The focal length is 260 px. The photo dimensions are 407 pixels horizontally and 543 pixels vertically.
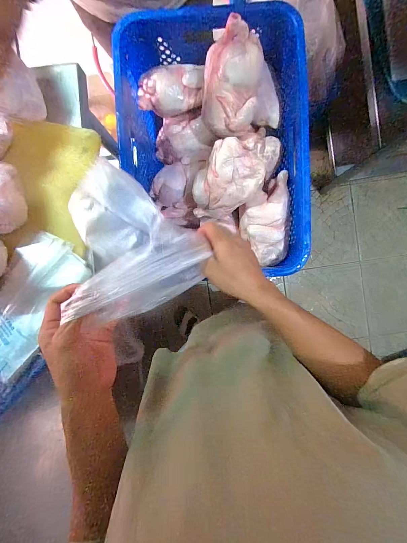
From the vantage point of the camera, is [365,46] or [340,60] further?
[340,60]

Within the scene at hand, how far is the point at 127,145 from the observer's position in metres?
0.546

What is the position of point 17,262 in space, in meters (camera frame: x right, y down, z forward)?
(-0.353, -0.017, 0.503)

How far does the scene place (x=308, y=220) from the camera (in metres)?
0.509

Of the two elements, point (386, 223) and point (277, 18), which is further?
point (386, 223)

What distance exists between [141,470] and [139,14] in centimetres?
74.2

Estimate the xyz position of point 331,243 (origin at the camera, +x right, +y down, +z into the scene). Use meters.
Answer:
(0.671, -0.145, 1.381)

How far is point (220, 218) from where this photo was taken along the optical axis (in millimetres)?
610

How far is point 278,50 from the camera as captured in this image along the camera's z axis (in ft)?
1.779

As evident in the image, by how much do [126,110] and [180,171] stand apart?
0.168 metres

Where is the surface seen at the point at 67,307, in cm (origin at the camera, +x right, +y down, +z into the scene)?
(-16.4, 4.3, 31.9)

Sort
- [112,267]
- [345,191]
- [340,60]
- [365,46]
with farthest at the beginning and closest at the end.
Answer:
[345,191] > [340,60] > [365,46] > [112,267]

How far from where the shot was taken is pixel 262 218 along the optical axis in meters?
0.567

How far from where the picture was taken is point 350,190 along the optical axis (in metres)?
1.354

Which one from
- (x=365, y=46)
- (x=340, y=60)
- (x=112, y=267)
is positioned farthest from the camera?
(x=340, y=60)

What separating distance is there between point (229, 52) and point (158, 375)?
0.606m

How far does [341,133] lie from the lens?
3.742 feet

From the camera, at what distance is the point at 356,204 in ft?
4.477

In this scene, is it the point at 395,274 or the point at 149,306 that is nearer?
the point at 149,306

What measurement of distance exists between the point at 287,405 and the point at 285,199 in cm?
41.3

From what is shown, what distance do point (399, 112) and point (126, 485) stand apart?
1.208m

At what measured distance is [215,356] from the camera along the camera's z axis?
42.4 centimetres

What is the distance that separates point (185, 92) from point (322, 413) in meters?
0.651
